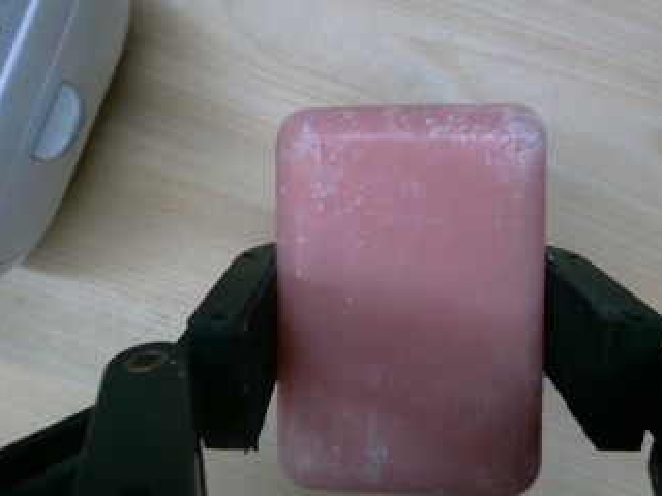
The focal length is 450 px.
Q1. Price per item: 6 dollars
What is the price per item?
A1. The price per item is 6 dollars.

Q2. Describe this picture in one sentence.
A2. A black gripper holds a pink rounded block, possibly a bar of soap, above a light wood-grain surface, with part of a pale grey object at the upper left.

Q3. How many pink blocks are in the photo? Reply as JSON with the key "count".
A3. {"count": 1}

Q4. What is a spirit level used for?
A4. A spirit level is used to check whether a surface is perfectly horizontal or vertical.

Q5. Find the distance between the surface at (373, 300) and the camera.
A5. Approx. 0.082 m.

